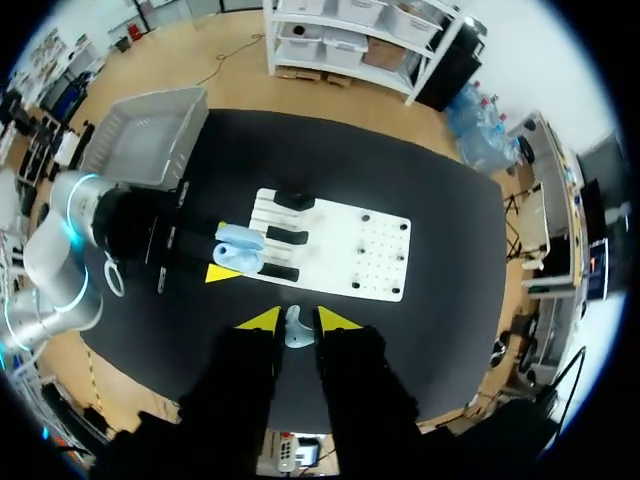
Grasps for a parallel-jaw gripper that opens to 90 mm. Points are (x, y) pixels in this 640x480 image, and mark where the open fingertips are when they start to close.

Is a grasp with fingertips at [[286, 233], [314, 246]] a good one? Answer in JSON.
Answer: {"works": false, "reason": "finger_hits_object"}

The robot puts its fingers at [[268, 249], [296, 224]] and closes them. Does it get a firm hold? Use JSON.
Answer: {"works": true}

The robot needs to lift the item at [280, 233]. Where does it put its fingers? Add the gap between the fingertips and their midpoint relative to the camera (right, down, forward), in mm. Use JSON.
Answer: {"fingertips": [[284, 249], [289, 226]], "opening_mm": 41, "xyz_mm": [-34, 7, 352]}

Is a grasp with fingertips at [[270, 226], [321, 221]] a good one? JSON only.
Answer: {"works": false, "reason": "misses"}

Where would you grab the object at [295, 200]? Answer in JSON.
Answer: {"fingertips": [[290, 217], [297, 192]]}

